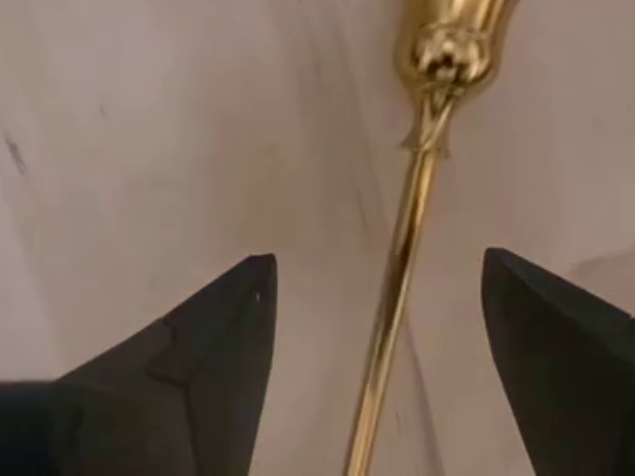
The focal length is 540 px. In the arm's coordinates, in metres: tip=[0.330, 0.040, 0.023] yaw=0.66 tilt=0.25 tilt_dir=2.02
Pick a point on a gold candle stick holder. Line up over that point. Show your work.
Gold candle stick holder: at (411, 210)
Spot straight below the gripper: (367, 234)
Offset right in the image ≈ 0.010 m
Offset up in the image ≈ 0.008 m
Image right, in the arm's axes = (cos(yaw), sin(yaw)) = (cos(0.66), sin(0.66)) = (0.790, 0.613)
Image up, in the arm's axes = (-sin(yaw), cos(yaw)) = (-0.613, 0.790)
Move = offset right × image right + offset up × image up = 0.010 × (0.790, 0.613) + 0.008 × (-0.613, 0.790) = (0.003, 0.012) m
New position = tip + move = (0.330, 0.040) + (0.003, 0.012) = (0.333, 0.052) m
Distance to move = √(0.003² + 0.012²) = 0.012 m
Lined up already (within 0.02 m)? 0.012 < 0.02, so yes
